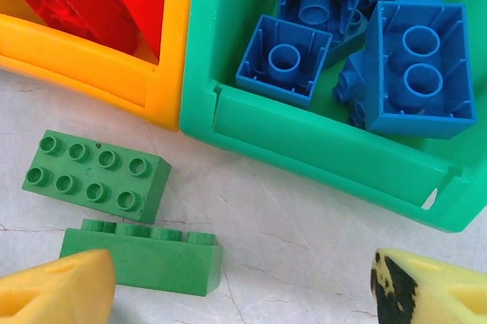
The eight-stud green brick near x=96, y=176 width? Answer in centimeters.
about 3.1 centimeters
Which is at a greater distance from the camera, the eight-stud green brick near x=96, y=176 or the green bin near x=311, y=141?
the eight-stud green brick
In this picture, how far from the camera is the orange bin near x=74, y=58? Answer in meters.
about 0.157 meters
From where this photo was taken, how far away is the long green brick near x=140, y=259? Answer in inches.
about 5.4 inches
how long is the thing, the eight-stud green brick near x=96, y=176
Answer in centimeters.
about 6.6 centimeters
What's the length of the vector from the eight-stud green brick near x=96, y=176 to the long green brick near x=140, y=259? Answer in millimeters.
about 48 millimeters
